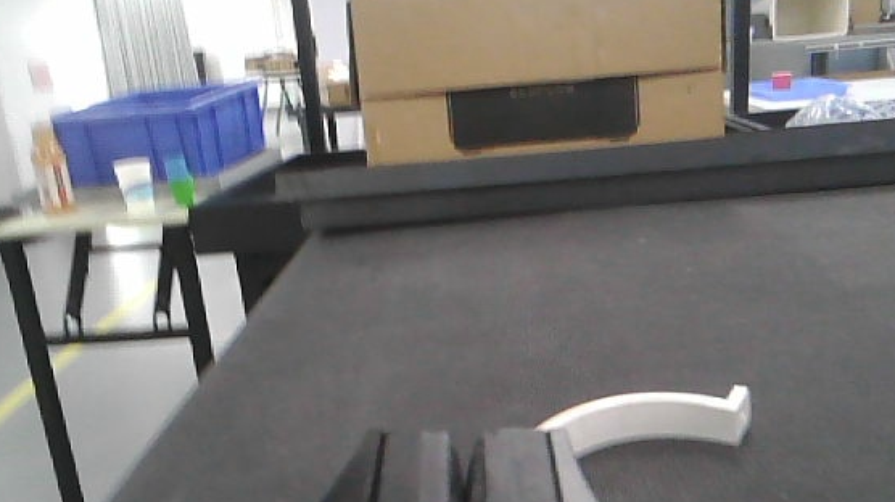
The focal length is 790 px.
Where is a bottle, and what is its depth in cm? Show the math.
Pixel: (47, 155)
Edges: (40, 124), (60, 211)
Size in the image = √((60 − 40)² + (211 − 124)²) = 89 px
Actual size ≈ 18.7 cm
Distance = focal length × actual size / size in the image = 790 × 18.7 / 89 = 166.0 cm
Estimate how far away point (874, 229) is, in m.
0.804
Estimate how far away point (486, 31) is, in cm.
102.4
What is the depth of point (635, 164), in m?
1.029
